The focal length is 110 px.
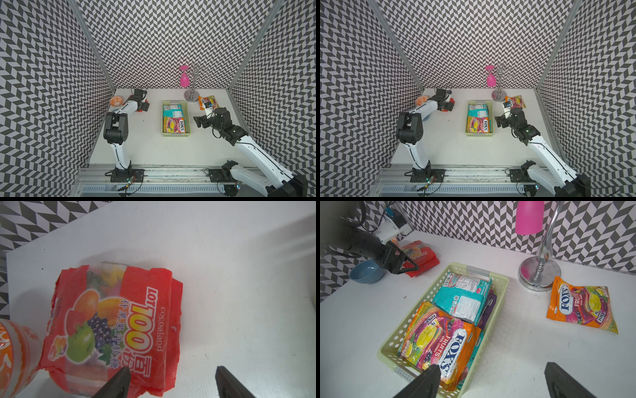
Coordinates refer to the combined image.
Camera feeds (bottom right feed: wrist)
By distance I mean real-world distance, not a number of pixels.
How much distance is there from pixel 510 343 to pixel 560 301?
190 mm

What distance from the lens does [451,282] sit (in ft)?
1.125

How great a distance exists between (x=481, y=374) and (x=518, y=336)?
0.440ft

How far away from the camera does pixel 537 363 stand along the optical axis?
0.276 metres

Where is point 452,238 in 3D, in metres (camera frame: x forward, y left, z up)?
(0.593, 0.177, 0.328)

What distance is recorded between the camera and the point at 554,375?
7.8cm

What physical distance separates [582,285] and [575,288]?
0.071 m

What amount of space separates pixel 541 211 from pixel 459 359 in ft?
1.451

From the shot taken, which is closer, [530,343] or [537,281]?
[530,343]

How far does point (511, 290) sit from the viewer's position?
1.297 feet

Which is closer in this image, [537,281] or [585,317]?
[585,317]

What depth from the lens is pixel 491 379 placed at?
267mm

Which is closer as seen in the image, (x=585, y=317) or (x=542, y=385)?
(x=542, y=385)

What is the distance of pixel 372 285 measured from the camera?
460 mm

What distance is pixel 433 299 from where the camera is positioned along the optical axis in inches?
13.29

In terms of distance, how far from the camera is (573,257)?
42.2 cm

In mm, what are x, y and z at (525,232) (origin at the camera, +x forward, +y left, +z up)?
(338, -121, 203)
